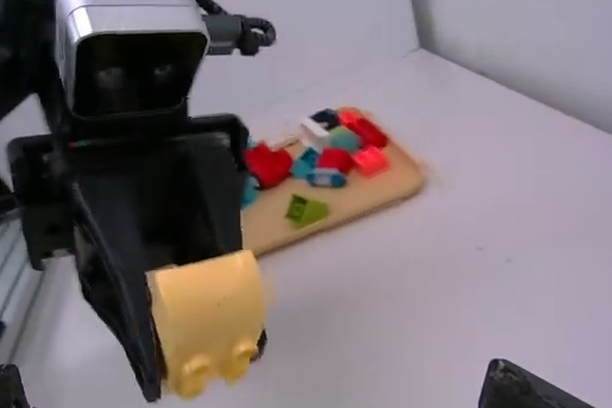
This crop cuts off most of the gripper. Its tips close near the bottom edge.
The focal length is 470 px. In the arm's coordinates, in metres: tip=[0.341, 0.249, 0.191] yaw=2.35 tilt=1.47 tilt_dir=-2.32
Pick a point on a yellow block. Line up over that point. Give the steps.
Yellow block: at (208, 303)
Where the gripper would land: below the picture
Offset right in the picture ~ -0.018 m
Offset up in the picture ~ 0.040 m
Picture right, in the arm's axes = (cos(yaw), sin(yaw)) = (cos(2.35), sin(2.35)) = (-0.703, 0.711)
Picture up, in the arm's axes = (-sin(yaw), cos(yaw)) = (-0.711, -0.703)
Move = offset right * picture right + offset up * picture up = -0.018 * (-0.703, 0.711) + 0.040 * (-0.711, -0.703) = (-0.016, -0.041) m
Goal = tip + move = (0.341, 0.249) + (-0.016, -0.041) = (0.325, 0.208) m
Distance to move = sqrt((-0.016)**2 + (-0.041)**2) = 0.044 m
Lined up to begin with (within 0.02 m)? 0.044 >= 0.02, so no
